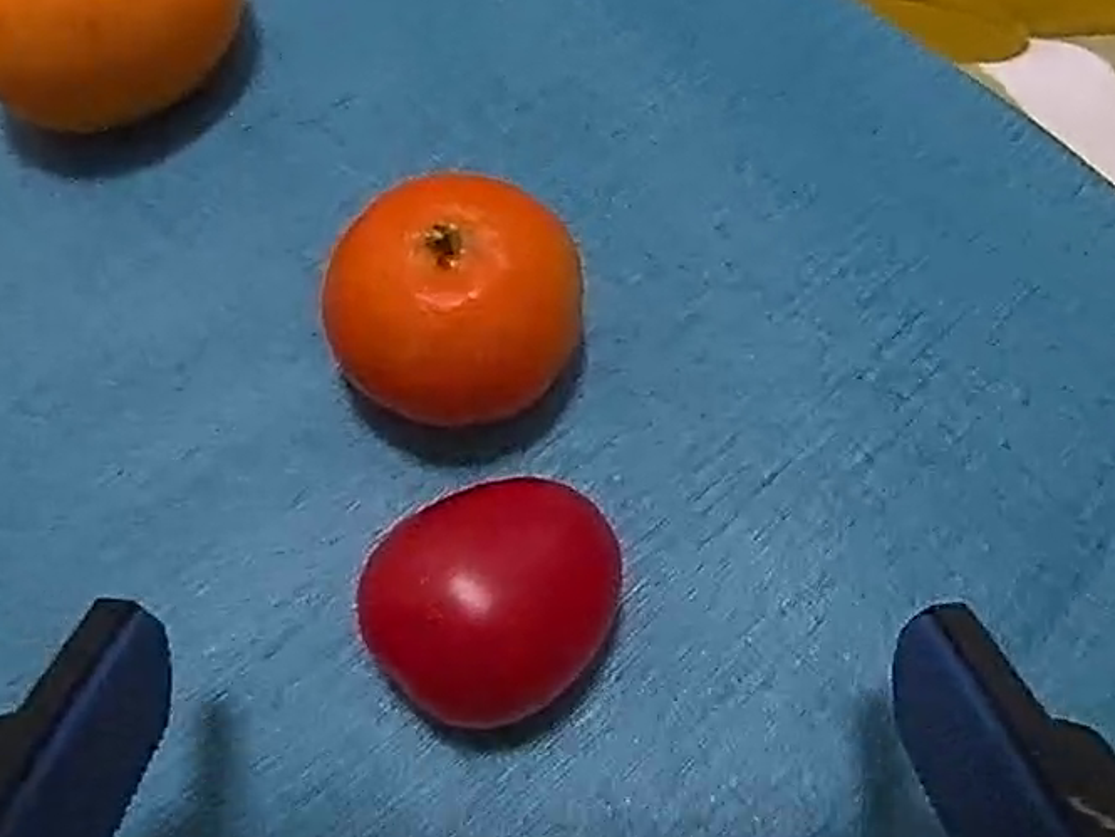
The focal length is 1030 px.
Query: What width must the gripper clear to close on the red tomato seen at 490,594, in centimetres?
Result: 3.4 centimetres.
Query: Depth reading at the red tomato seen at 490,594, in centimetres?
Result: 12.1 centimetres.
